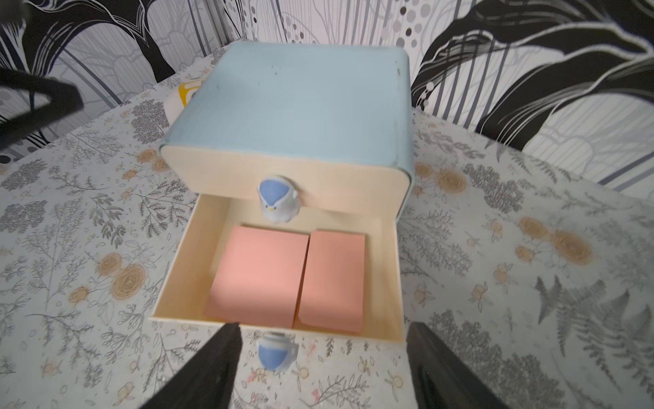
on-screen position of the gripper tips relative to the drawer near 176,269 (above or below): below
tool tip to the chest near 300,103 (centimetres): 14
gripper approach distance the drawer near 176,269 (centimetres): 7
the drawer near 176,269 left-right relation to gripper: left
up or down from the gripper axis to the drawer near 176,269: down
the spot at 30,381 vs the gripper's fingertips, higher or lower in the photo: lower
